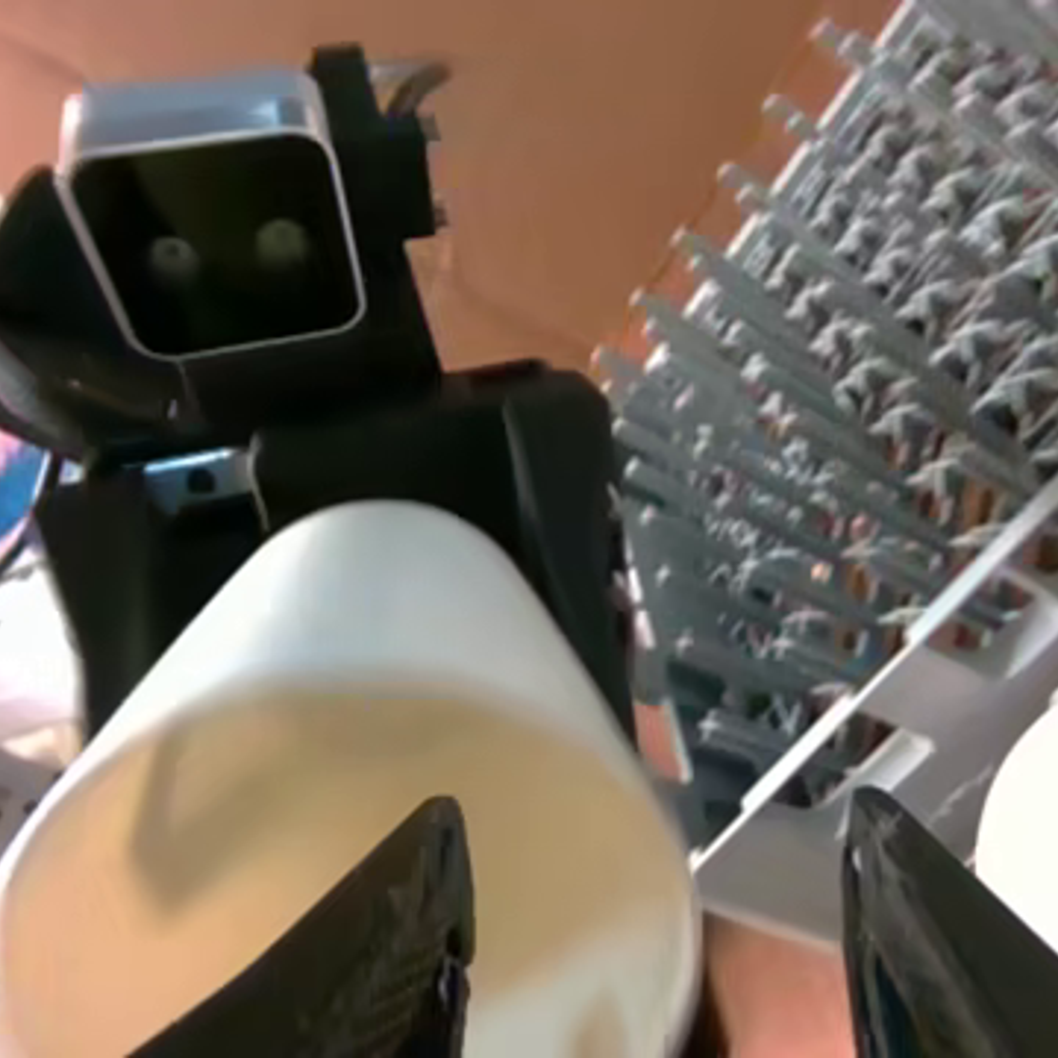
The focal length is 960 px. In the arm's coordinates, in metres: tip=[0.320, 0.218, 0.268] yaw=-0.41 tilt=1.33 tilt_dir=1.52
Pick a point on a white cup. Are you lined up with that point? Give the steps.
White cup: pixel (368, 686)
Going straight down, the gripper lands: right of the picture
Error right in the picture ≈ -0.014 m
Error up in the picture ≈ 0.019 m
Picture right, in the arm's axes = (cos(yaw), sin(yaw)) = (cos(-0.41), sin(-0.41)) = (0.917, -0.399)
Picture up, in the arm's axes = (-sin(yaw), cos(yaw)) = (0.399, 0.917)
Move = error right × picture right + error up × picture up = -0.014 × (0.917, -0.399) + 0.019 × (0.399, 0.917) = (-0.005, 0.023) m
Goal = tip + move = (0.320, 0.218) + (-0.005, 0.023) = (0.315, 0.241) m
Length of the move = √((-0.005)² + 0.023²) = 0.024 m
Lined up (within 0.02 m)? 0.024 ≥ 0.02, so no
